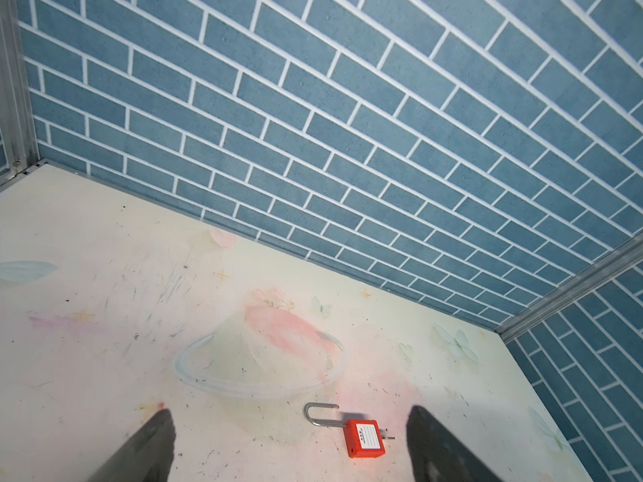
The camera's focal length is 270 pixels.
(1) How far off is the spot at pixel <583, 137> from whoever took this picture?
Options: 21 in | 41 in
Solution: 21 in
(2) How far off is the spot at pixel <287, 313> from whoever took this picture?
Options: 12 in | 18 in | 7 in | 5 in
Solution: 18 in
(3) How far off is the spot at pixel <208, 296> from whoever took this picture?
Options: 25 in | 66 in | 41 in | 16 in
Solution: 16 in
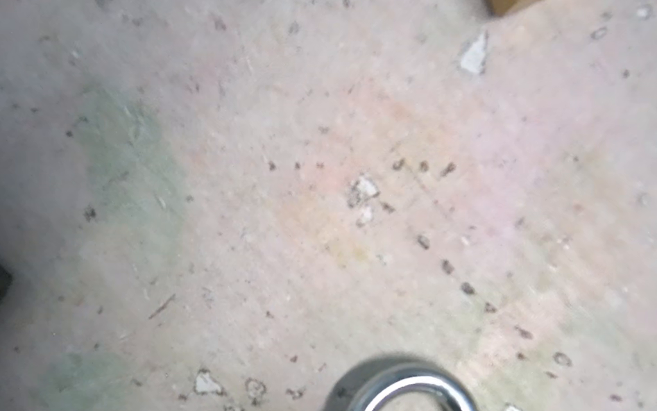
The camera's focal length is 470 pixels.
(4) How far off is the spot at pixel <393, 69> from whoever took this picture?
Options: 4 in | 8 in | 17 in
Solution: 4 in
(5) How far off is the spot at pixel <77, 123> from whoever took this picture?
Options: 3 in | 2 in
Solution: 3 in
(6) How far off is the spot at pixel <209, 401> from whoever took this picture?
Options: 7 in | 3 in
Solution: 3 in
